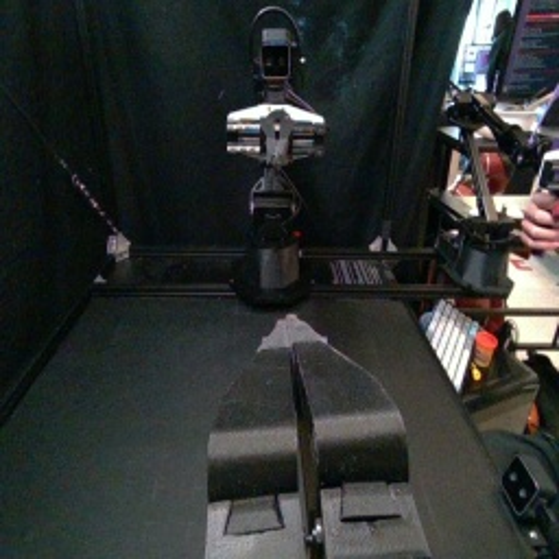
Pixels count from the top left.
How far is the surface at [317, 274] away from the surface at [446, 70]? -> Estimated: 49.1 centimetres.
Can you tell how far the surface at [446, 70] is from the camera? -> Roughly 83.5 centimetres.
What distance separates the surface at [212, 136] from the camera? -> Its depth is about 90.0 centimetres.
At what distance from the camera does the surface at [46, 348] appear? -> 61.5 centimetres, roughly.
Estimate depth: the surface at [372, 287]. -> 81.9 centimetres, roughly.
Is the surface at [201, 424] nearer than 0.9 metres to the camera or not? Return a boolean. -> True
